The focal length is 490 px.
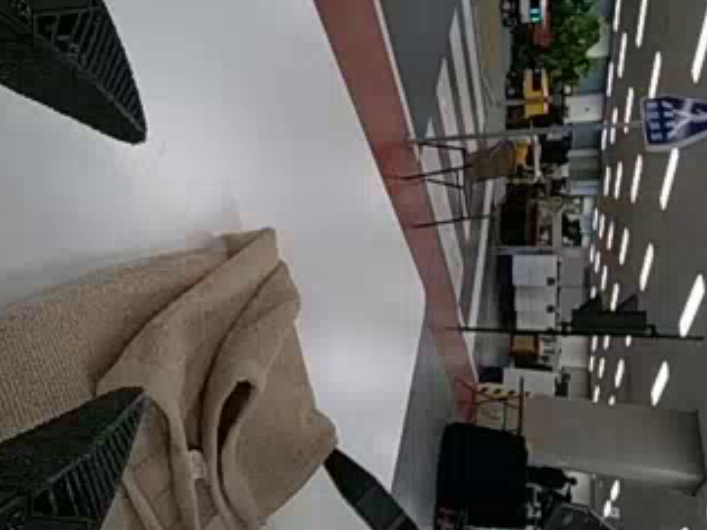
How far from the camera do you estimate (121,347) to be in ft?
0.844

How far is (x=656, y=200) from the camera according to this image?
23.049ft

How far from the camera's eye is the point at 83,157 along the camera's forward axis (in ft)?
0.828

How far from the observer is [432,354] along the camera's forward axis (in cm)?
446.9

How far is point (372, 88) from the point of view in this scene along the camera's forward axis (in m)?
3.004

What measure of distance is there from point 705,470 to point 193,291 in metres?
6.733

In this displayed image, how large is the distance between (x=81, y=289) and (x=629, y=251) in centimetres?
919.8

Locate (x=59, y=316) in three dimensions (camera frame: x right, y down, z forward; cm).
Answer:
(-13.9, 2.4, 22.3)

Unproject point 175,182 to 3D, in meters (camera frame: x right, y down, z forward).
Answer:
(-0.117, -0.055, 0.315)

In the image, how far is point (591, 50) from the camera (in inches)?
334.62

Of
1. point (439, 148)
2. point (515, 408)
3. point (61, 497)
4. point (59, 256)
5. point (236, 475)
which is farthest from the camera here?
point (515, 408)

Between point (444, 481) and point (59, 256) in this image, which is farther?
point (444, 481)

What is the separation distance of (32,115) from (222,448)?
22.9 centimetres

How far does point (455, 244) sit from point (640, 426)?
311.1 cm

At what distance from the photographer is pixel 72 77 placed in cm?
13.5

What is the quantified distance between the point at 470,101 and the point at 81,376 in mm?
6056

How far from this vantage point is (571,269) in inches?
333.32

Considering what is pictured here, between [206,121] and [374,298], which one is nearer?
[206,121]

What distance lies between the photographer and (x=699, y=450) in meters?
5.401

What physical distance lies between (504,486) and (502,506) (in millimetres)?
156

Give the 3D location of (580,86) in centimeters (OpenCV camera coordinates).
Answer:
(403.6, -319.2, 869.8)

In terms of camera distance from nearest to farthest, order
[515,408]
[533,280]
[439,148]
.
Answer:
1. [439,148]
2. [515,408]
3. [533,280]

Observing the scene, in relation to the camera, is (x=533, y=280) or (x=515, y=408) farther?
(x=533, y=280)
